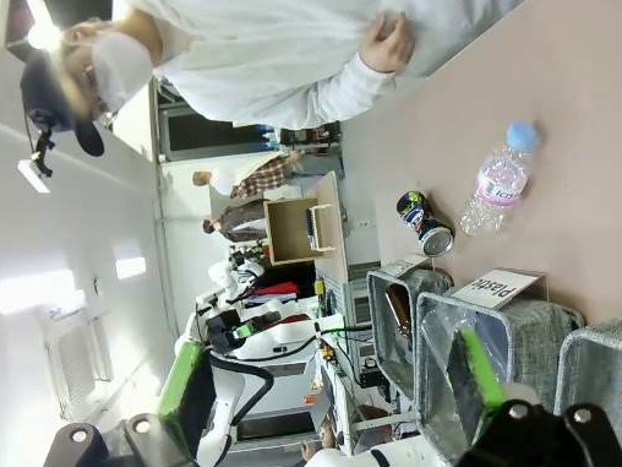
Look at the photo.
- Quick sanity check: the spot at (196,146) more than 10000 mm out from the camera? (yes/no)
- No.
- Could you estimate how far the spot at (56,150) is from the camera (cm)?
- About 274.4 cm from the camera.
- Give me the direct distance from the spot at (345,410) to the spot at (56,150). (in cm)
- I'd say 252.3 cm.
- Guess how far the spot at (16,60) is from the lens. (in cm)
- Its depth is about 220.6 cm.
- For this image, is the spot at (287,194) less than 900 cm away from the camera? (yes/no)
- Yes.
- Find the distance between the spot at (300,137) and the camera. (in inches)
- About 169.5 in from the camera.
